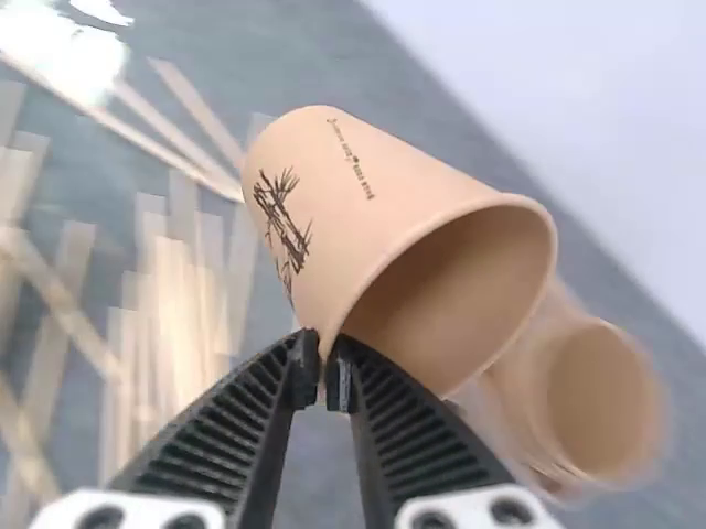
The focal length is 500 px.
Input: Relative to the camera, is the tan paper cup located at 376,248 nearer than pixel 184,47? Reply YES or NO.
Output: YES
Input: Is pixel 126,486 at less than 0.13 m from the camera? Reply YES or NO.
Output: YES
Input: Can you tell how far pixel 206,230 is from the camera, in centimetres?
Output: 36.7
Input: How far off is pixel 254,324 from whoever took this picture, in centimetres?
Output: 35.8
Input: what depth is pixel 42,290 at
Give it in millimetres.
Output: 314
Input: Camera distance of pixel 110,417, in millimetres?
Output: 305
